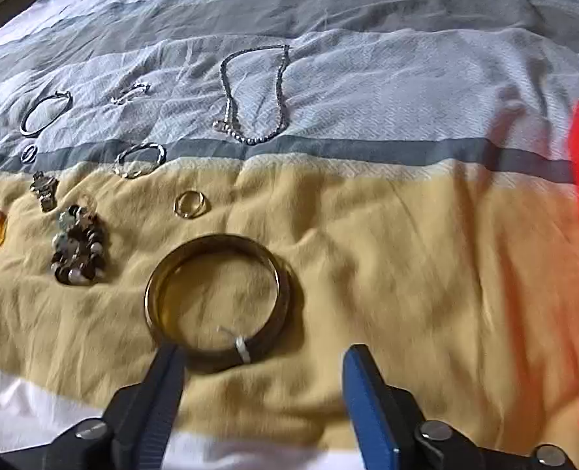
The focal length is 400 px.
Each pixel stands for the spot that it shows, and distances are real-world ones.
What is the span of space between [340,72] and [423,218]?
0.17 m

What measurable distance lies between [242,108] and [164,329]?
0.627 ft

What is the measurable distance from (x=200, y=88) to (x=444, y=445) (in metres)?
0.34

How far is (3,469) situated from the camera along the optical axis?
5.5cm

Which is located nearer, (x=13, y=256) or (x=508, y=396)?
(x=508, y=396)

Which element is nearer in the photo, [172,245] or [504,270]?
[504,270]

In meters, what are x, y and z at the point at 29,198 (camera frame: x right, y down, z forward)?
(-0.210, -0.032, 0.277)

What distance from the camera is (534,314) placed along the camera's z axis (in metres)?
0.17

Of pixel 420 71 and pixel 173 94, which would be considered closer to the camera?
pixel 420 71

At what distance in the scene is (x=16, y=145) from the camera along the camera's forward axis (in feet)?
1.10

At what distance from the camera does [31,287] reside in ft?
0.66

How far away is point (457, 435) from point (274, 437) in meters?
0.10

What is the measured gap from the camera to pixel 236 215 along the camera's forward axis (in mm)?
230

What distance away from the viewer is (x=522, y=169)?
22.5 centimetres

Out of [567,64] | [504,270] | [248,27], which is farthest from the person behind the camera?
[248,27]

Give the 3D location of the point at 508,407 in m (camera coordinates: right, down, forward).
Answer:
(0.096, 0.072, 0.143)

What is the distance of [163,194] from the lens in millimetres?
252

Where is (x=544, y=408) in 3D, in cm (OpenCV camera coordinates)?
(11.6, 7.6, 14.3)

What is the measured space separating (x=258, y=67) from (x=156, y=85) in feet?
0.32

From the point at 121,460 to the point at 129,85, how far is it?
37.6 cm

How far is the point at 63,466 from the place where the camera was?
0.185 ft

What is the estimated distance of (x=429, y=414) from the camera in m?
0.15

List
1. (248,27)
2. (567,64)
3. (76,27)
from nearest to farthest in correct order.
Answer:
(567,64) → (248,27) → (76,27)
